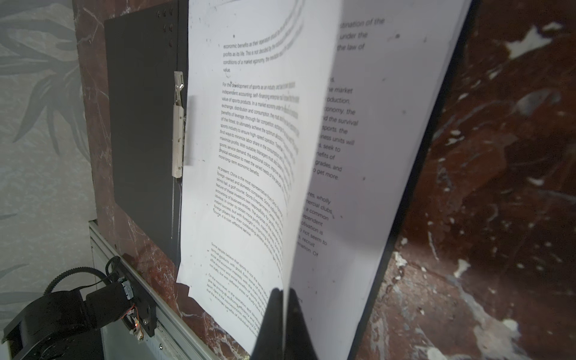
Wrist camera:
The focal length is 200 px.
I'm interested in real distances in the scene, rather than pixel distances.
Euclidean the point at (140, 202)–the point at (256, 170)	0.277 m
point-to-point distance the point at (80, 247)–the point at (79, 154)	0.256 m
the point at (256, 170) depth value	0.175 m
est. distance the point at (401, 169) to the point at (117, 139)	0.456 m
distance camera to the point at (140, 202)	0.343 m
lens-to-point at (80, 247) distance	0.592 m
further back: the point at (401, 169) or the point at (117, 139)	The point at (117, 139)
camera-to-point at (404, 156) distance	0.112 m
